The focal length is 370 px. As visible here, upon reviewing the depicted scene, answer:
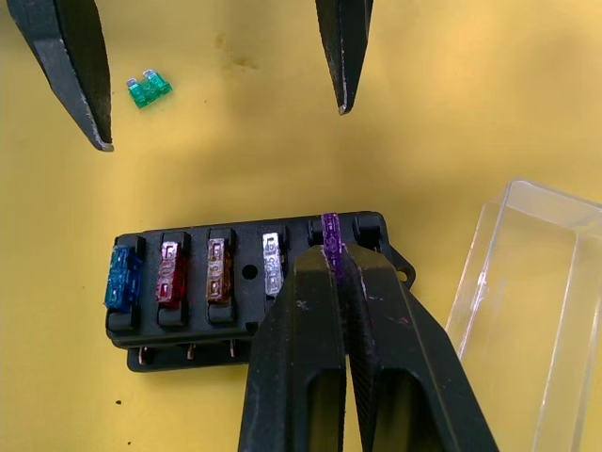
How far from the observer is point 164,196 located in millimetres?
148

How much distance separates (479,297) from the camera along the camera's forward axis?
0.132 meters

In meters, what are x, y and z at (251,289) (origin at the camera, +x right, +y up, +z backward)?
(-0.016, -0.020, -0.112)

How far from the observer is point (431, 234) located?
0.140 meters

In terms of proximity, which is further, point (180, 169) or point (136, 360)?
point (180, 169)

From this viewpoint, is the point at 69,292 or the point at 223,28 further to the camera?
the point at 223,28

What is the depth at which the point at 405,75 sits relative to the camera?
169 millimetres

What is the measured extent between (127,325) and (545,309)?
13.8 centimetres

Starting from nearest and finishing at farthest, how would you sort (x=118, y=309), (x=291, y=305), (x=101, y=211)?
(x=291, y=305) → (x=118, y=309) → (x=101, y=211)

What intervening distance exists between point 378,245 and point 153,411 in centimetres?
9.1

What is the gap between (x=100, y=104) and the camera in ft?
0.336

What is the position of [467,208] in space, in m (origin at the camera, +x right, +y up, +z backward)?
(0.064, 0.006, -0.144)

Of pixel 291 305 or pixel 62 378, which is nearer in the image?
pixel 291 305

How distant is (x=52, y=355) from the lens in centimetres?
12.5

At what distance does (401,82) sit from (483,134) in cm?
4.3

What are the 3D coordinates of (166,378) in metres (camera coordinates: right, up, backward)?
(-0.046, -0.052, -0.123)

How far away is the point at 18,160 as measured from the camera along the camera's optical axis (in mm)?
153

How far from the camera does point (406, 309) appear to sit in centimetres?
6.8

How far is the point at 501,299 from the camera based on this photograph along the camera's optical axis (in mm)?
130

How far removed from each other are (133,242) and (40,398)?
61mm

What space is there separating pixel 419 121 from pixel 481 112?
29 mm

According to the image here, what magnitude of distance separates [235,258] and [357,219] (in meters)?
0.041

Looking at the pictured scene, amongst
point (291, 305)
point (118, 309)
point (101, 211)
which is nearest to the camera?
point (291, 305)
